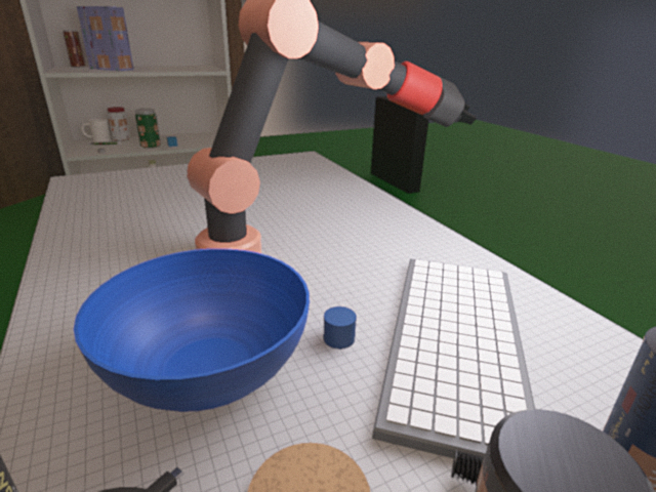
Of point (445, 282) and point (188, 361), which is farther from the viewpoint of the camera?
point (445, 282)

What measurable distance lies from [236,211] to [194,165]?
8.2 centimetres

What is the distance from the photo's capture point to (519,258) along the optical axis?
2.250m

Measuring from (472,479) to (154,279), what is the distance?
0.343 metres

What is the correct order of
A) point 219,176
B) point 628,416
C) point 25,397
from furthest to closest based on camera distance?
1. point 219,176
2. point 25,397
3. point 628,416

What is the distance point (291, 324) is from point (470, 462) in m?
0.195

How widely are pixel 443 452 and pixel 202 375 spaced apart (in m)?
0.193

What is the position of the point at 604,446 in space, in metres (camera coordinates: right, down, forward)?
(0.141, 0.102, 0.217)

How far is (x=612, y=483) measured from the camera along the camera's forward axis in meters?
0.199

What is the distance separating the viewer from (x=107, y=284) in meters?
0.398

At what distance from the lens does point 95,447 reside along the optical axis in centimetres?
33.4

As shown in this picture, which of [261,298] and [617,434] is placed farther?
[261,298]

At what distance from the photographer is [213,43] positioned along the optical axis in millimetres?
1838

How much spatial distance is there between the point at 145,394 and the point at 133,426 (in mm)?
73

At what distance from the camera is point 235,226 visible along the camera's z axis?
0.574m

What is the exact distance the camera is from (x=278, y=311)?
0.444 metres

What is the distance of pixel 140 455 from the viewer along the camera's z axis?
32.8 centimetres

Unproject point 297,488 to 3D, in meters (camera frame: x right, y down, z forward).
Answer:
(-0.022, 0.173, 0.303)

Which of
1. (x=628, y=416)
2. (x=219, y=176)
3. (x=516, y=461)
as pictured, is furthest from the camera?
(x=219, y=176)

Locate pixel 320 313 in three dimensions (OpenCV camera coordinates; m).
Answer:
(-0.009, 0.079, 0.499)

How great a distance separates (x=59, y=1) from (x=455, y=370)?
6.513ft

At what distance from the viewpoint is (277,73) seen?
52.9 cm

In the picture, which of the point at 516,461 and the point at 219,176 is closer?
the point at 516,461
